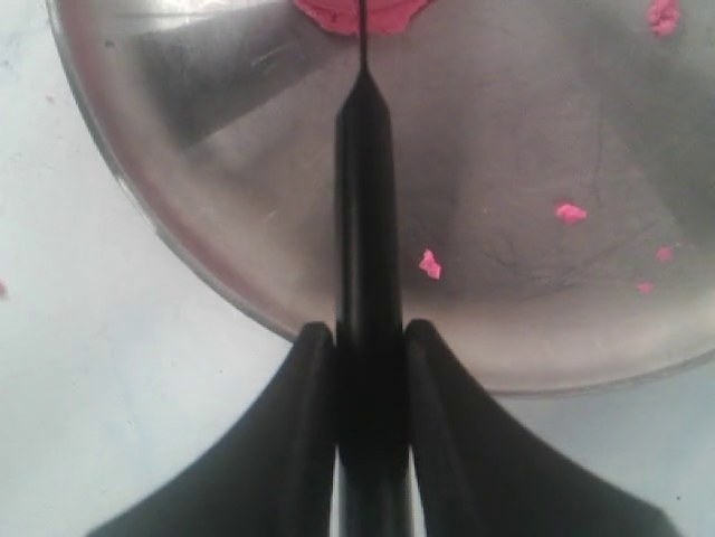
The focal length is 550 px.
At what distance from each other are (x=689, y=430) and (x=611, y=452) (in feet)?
0.080

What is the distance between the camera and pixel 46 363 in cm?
19.3

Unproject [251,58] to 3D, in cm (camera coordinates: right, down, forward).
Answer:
(-3.2, -5.7, 16.9)

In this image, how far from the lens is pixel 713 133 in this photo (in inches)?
6.23

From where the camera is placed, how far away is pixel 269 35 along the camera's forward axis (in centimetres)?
16.8

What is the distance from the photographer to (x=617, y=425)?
0.570 feet

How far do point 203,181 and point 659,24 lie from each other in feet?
0.460

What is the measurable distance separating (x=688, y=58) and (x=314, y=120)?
0.108 metres

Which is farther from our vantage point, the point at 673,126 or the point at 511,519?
the point at 673,126

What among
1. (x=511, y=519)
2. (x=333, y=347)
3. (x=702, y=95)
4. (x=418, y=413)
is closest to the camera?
(x=511, y=519)

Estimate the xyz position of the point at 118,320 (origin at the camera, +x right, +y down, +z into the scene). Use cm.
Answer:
(-8.0, 2.6, 18.7)

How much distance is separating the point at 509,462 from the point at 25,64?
0.628ft

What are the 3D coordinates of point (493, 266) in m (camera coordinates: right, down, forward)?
(0.042, 0.007, 0.170)

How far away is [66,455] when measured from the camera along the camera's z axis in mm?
196

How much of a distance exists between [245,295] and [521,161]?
93mm

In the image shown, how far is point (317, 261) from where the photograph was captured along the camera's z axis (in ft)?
0.570

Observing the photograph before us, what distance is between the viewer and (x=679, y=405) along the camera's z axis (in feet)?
0.561

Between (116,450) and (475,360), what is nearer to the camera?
(475,360)

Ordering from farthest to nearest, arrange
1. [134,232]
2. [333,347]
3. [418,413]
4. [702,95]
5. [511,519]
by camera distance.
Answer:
[134,232] → [702,95] → [333,347] → [418,413] → [511,519]

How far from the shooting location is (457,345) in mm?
169

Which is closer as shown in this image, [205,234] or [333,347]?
[333,347]

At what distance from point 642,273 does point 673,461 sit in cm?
6.1

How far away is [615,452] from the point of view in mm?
175
